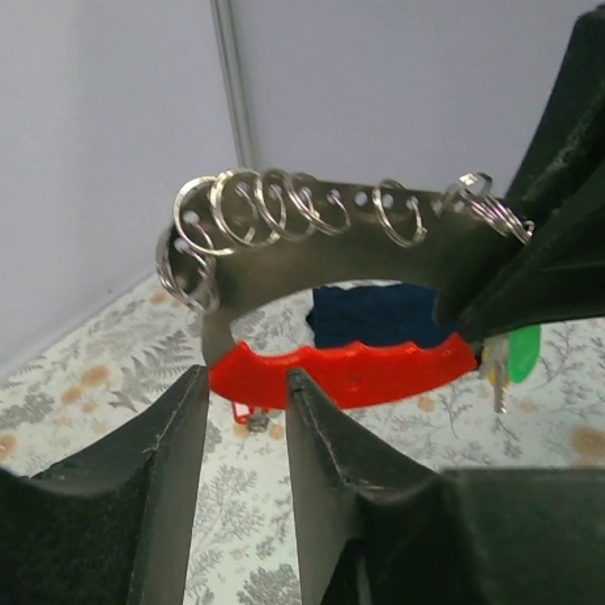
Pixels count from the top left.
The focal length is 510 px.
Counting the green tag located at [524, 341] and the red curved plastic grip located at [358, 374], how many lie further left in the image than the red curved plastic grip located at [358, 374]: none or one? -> none
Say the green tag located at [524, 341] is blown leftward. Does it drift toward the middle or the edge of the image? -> the middle
